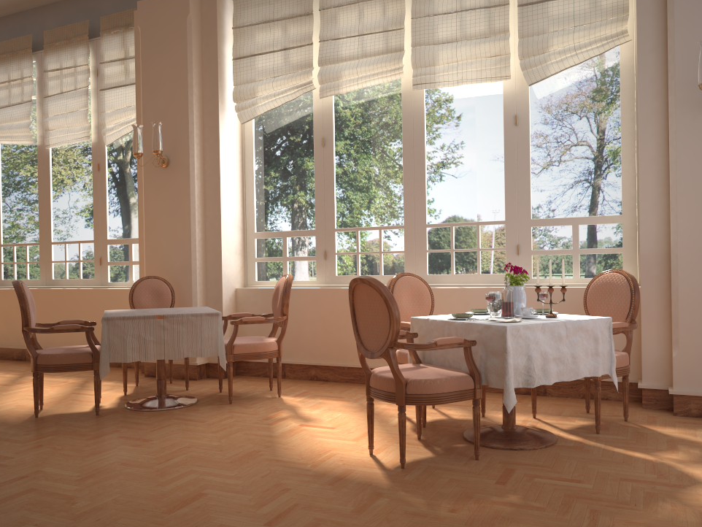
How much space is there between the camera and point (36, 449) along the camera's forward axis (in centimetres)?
354

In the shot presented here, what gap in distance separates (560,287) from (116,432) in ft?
10.4

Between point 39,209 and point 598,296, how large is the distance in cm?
598

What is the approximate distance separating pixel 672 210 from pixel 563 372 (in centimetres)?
153

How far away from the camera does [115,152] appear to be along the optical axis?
6750mm

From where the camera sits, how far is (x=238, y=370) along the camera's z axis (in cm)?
591

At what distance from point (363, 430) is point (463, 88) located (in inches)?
112

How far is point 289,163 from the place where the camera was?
586cm

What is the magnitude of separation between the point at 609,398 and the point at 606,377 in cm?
99

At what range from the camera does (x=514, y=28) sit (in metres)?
5.00

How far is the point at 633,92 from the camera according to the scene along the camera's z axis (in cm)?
465

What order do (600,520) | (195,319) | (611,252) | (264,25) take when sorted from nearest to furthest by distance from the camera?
(600,520) < (195,319) < (611,252) < (264,25)

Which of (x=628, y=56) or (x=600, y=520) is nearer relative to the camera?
(x=600, y=520)

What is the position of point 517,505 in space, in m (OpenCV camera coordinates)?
(0.67, 0.98, 2.60)

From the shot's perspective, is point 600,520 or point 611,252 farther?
point 611,252

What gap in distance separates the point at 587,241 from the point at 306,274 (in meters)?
2.38

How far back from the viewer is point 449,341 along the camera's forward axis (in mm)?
3116

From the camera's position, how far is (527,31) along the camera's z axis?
15.6 ft

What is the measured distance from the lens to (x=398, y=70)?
17.0 feet

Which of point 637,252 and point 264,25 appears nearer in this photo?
point 637,252

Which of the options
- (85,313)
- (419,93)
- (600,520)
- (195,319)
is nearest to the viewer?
(600,520)

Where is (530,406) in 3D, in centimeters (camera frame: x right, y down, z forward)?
(123, 98, 441)

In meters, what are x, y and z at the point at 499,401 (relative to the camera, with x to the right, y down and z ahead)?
(1.06, 0.98, 4.62)
